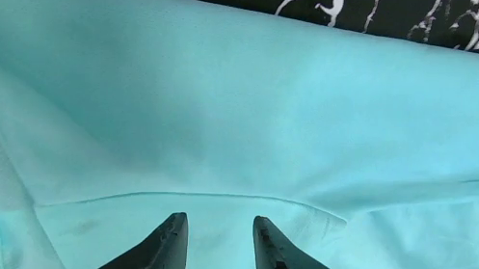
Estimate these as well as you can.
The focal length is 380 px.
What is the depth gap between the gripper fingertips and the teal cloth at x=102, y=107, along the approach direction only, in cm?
4.8
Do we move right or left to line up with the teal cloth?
left
